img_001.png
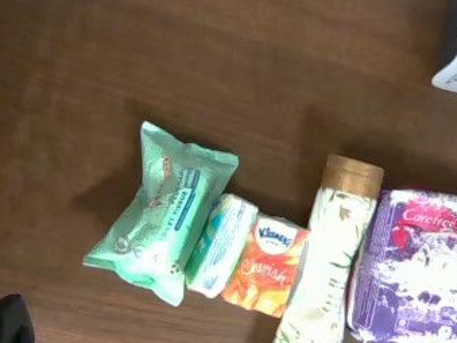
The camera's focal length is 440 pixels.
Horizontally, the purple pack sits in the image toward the right.
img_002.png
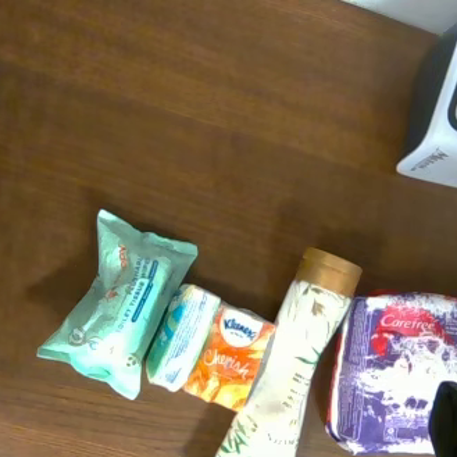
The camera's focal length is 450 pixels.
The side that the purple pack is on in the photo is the right.
